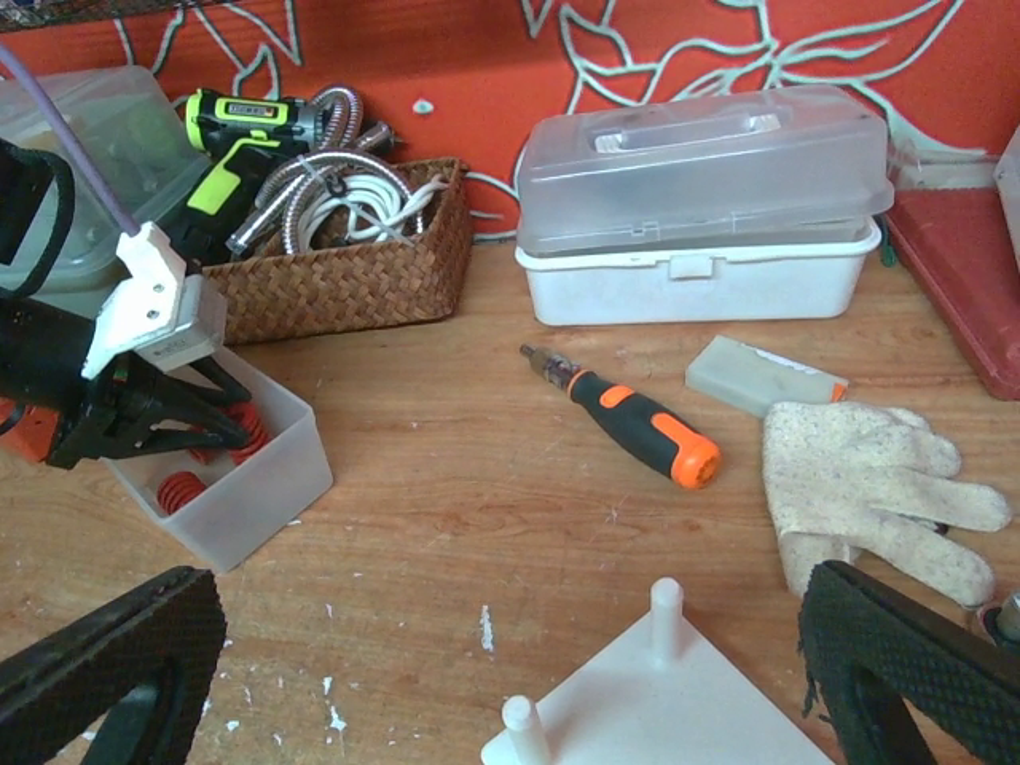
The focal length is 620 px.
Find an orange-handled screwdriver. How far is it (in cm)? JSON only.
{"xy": [635, 421], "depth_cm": 39.6}
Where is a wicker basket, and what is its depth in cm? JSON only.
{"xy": [373, 286], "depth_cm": 52.3}
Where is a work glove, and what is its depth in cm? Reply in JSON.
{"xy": [858, 474], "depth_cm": 35.6}
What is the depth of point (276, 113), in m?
0.581
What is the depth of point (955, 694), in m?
0.063
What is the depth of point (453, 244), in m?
0.563
